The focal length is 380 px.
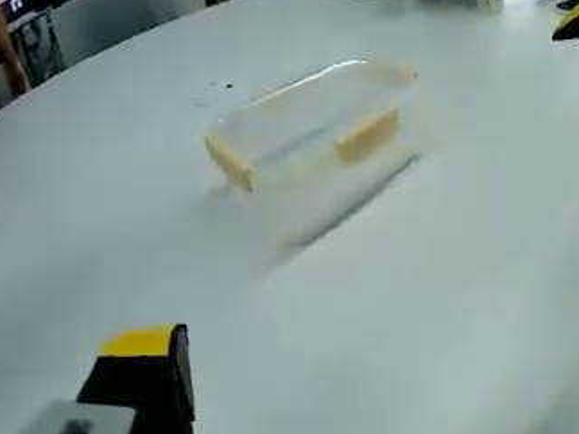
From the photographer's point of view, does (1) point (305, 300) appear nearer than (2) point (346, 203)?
Yes

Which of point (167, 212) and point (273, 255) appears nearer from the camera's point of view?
point (273, 255)

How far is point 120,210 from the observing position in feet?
1.229

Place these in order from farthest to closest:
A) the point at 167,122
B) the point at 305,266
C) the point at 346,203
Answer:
the point at 167,122 → the point at 346,203 → the point at 305,266

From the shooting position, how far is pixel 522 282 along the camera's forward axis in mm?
220

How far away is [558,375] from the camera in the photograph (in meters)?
0.170

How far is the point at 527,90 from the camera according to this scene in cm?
37.5

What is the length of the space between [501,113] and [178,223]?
35.0 cm

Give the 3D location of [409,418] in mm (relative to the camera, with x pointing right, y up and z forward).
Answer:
(58, -116, 186)

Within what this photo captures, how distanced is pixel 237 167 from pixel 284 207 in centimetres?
5.4

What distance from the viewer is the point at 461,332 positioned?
211 millimetres

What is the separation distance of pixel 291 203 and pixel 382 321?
114 mm

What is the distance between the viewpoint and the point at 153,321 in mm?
271

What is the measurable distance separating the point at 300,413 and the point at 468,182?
229 mm

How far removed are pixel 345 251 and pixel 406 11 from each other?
599 millimetres

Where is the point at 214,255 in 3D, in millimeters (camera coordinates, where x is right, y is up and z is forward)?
(-62, -32, 305)

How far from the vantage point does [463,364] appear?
0.648 feet

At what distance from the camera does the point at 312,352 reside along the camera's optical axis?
230 mm

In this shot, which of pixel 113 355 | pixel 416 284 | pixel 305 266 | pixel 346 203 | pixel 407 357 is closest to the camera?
pixel 113 355

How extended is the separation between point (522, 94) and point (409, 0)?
1.556 feet

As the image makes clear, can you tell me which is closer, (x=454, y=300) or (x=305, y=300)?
(x=454, y=300)

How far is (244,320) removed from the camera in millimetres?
258

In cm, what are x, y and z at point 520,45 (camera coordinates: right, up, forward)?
(35.3, 26.4, 46.6)
